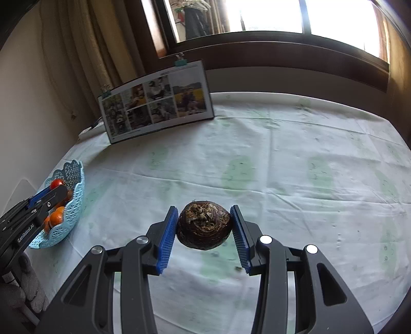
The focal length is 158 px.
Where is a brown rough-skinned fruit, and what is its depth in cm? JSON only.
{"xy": [203, 225], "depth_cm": 10.2}
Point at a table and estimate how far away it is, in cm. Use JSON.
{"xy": [295, 154], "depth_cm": 21.9}
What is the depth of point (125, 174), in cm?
27.3
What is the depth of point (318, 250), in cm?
6.0
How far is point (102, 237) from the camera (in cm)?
18.0
